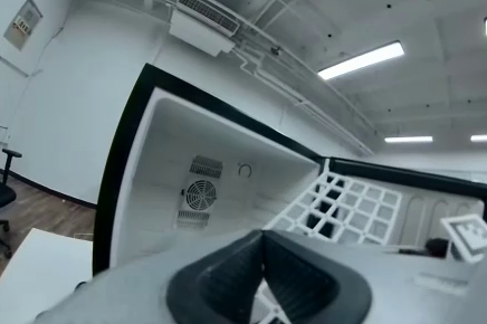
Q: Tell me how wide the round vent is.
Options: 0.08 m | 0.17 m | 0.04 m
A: 0.08 m
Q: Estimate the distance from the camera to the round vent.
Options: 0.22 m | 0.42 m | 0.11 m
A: 0.42 m
